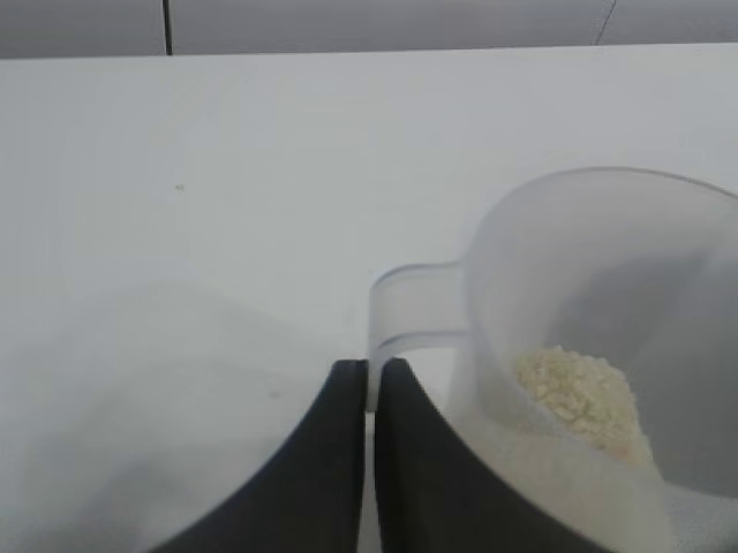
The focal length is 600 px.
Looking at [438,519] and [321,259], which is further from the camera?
[321,259]

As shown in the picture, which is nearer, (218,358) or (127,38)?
(218,358)

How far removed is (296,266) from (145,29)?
22.2cm

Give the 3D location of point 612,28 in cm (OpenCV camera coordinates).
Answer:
(20.3, -20.0, 51.5)

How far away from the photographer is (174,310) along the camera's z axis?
0.227 m

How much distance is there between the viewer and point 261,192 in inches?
11.31

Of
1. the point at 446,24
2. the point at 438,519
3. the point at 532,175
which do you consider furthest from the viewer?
the point at 446,24

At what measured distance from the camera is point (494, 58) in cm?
45.1

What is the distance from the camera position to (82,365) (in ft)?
0.668

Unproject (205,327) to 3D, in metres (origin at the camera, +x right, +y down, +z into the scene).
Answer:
(-0.064, 0.025, 0.223)

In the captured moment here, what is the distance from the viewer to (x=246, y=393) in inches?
8.08

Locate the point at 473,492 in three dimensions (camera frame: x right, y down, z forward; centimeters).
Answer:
(1.2, 2.8, 7.3)

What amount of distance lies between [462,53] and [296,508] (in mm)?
426

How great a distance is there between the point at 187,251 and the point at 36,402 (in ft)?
0.270

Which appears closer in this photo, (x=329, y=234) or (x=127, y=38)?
(x=329, y=234)

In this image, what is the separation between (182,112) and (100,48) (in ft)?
0.317

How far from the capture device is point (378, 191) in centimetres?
30.3

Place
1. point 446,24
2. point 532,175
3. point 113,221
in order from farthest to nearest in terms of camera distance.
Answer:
point 446,24, point 532,175, point 113,221

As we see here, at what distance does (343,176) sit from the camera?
0.307 meters

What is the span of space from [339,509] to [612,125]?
0.382 metres

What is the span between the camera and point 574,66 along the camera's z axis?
1.513 feet

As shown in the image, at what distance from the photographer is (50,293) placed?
22.4cm

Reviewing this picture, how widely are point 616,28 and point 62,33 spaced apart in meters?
0.429
